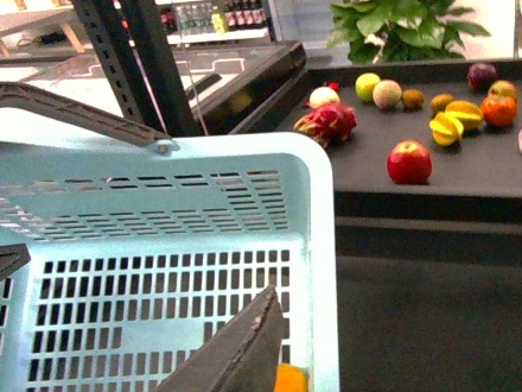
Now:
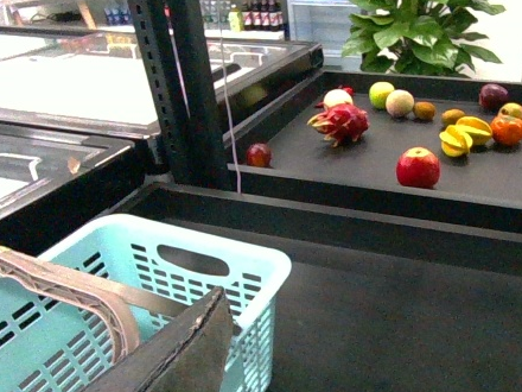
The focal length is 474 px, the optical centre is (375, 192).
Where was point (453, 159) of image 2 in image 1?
[446, 148]
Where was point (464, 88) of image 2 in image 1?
[452, 70]
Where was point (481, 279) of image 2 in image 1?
[480, 275]
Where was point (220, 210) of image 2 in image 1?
hidden
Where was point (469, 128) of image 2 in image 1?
[459, 114]
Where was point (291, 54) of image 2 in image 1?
[272, 56]
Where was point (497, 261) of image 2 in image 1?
[495, 255]
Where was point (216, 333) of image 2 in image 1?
on the gripper
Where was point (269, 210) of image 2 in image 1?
hidden
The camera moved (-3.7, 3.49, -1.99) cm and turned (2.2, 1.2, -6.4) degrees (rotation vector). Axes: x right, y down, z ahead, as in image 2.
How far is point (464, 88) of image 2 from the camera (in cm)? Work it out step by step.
Same point in image 1: (452, 70)
Lens distortion: small
Corrected for the turn = (452, 70) rotated by (-2.2, -1.2, 6.4) degrees = (453, 98)
Parallax in x = 453 - 464 = -11 px
Pixels from centre = 453 - 375 = 78 px
Depth = (focal length * move right - pixels from centre * move ahead) / parallax = (474 * (-3.7) - 78 * (-1.99)) / (-11) = (-1753.8 - (-155.22)) / (-11) = -1598.58 / (-11) = 145.3 cm
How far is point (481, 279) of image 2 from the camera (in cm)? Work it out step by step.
Same point in image 1: (480, 275)
Lens distortion: small
Corrected for the turn = (480, 275) rotated by (-2.2, -1.2, 6.4) degrees = (460, 304)
Parallax in y = 304 - 279 = 25 px
Pixels from centre = 304 - 192 = 112 px
Depth = (focal length * move down - pixels from centre * move ahead) / parallax = (474 * 3.49 - 112 * (-1.99)) / 25 = (1654.26 - (-222.88)) / 25 = 1877.14 / 25 = 75.1 cm
